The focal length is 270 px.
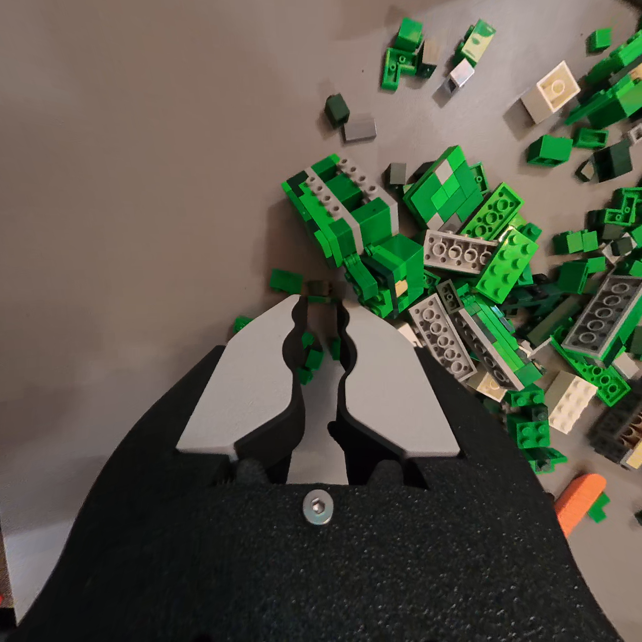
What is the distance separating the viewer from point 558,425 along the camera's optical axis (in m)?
0.154

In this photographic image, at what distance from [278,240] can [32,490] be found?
197 mm

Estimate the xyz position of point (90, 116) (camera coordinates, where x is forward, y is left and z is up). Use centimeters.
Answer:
(12.7, 10.9, 9.7)

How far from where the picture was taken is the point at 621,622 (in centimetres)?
19.2

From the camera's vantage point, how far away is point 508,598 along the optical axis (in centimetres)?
4.0

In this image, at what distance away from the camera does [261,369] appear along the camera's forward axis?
84 mm

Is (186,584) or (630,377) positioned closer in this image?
(186,584)

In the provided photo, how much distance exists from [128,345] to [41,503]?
107 millimetres

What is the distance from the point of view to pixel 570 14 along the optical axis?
0.133 metres

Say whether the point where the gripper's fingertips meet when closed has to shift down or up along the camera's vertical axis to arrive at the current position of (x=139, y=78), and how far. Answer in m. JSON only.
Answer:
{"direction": "up", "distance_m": 0.104}

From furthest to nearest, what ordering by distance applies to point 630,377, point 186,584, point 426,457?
point 630,377 → point 426,457 → point 186,584

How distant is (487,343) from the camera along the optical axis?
131mm

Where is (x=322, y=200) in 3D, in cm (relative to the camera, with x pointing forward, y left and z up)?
(11.1, -0.1, 4.9)

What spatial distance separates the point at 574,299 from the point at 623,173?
0.216 feet

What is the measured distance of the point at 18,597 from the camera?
161 mm

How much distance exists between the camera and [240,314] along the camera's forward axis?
14.6 centimetres

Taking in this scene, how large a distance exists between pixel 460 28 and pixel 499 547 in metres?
0.204

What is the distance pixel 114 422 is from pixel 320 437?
0.116 m

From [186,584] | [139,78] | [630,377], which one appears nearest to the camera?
[186,584]

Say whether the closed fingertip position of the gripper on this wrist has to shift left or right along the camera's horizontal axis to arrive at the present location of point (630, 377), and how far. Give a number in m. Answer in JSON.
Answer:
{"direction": "right", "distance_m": 0.178}

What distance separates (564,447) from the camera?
16.9 centimetres

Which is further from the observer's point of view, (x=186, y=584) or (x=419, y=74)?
(x=419, y=74)

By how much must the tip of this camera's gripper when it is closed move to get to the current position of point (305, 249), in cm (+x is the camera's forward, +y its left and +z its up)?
(0.0, 0.8, 2.8)

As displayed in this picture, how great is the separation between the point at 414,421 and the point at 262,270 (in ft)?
0.348

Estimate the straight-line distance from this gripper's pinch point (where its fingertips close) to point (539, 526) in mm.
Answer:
112

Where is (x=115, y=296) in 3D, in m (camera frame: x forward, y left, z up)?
(0.140, 0.107, 0.013)
